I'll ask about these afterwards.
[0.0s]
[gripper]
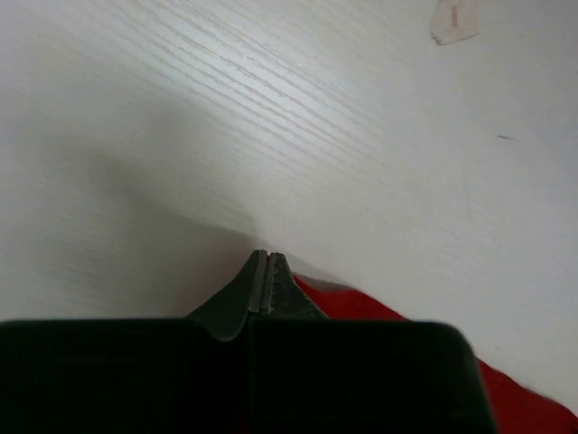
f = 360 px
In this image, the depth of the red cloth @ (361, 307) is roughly 19.5 cm.
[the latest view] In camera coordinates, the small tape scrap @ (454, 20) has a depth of 16.3 cm.
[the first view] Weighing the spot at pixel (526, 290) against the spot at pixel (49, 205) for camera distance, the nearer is the spot at pixel (49, 205).
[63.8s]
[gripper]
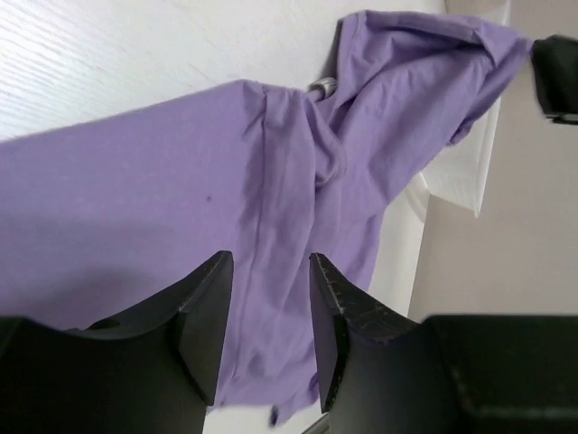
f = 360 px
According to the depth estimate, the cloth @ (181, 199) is 19.8 cm from the camera.
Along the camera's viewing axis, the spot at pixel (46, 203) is 14.0 cm out.
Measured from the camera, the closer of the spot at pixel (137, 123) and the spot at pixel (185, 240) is the spot at pixel (137, 123).
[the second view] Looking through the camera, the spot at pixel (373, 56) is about 33.5 cm away.
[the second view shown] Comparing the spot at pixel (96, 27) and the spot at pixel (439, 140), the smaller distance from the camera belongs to the spot at pixel (96, 27).
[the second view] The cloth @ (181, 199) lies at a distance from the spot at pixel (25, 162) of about 7.8 cm.
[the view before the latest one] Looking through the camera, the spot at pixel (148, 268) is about 16.0 cm away.
